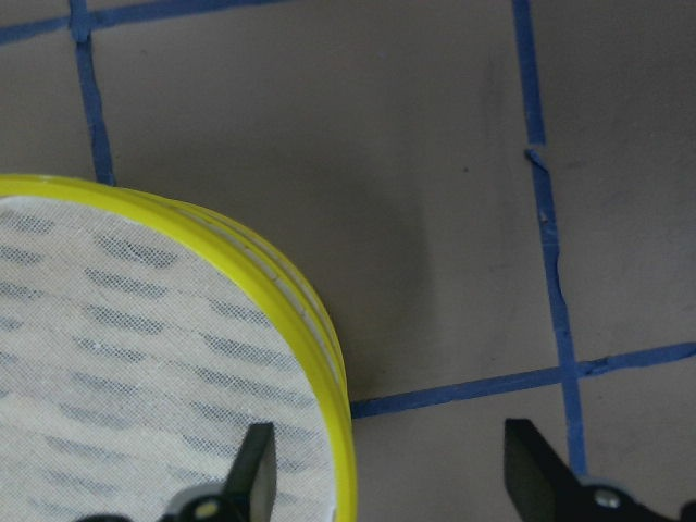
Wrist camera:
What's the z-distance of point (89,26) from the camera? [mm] approx. 275 millimetres
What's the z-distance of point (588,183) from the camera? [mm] approx. 291 millimetres
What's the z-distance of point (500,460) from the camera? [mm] approx. 300 millimetres
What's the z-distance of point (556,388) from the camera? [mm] approx. 299 millimetres
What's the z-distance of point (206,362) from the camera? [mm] approx. 203 millimetres
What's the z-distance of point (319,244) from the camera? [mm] approx. 288 millimetres
